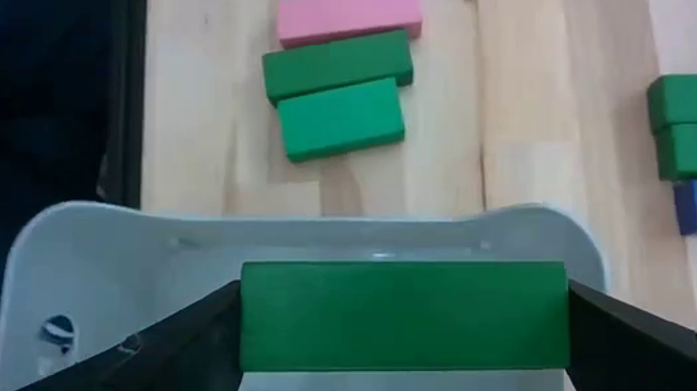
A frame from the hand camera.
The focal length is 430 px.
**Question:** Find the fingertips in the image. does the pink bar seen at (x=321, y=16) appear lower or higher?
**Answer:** higher

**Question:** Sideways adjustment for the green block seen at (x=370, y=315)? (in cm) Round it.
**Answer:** left by 1 centimetre

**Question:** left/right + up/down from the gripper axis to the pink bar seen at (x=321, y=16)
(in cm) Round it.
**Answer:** left by 4 centimetres, up by 8 centimetres

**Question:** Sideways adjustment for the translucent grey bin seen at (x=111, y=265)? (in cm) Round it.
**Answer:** left by 11 centimetres

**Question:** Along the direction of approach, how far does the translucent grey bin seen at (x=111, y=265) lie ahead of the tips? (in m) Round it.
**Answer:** approx. 0.06 metres

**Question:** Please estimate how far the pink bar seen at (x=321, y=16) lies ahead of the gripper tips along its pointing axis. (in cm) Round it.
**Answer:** approx. 15 centimetres

